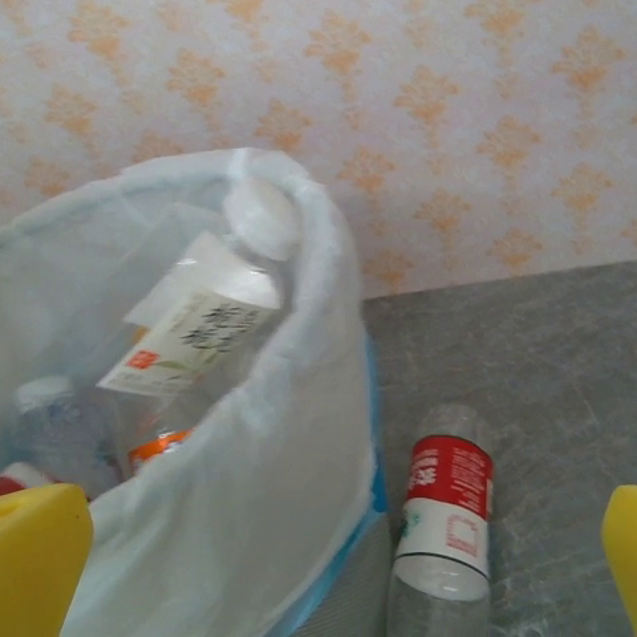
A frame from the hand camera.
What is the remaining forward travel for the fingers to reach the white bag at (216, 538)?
~0.042 metres

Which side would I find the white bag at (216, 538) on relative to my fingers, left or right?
left

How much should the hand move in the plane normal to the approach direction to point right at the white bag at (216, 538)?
left: 0.039 metres, then down: 0.056 metres

